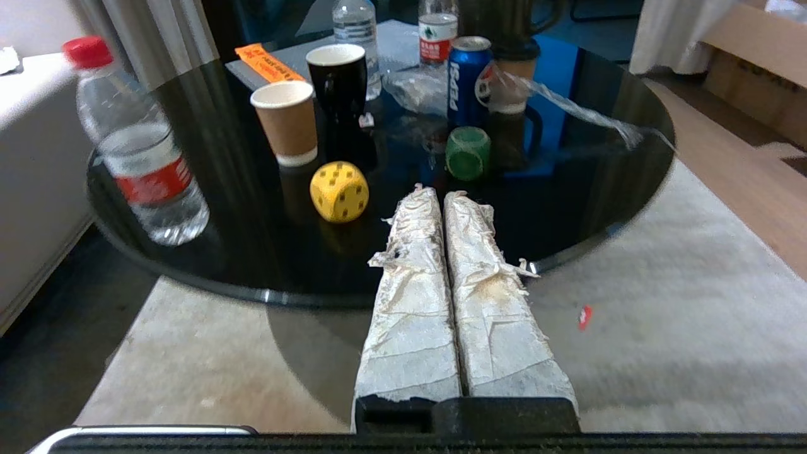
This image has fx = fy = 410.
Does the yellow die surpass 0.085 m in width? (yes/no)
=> no
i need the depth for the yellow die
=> 0.439 m
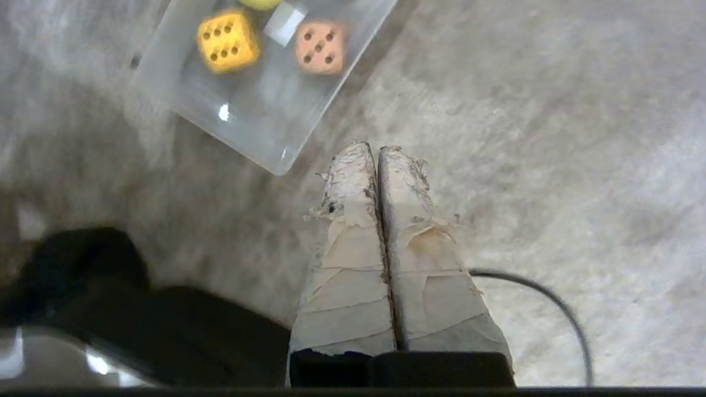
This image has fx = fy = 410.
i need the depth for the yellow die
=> 0.406 m
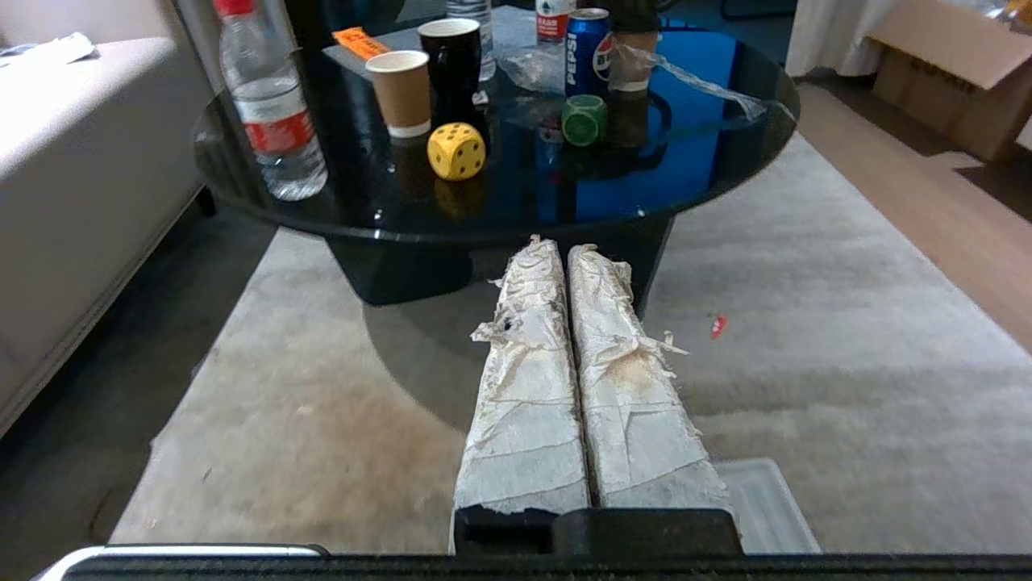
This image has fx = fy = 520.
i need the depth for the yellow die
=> 0.582 m
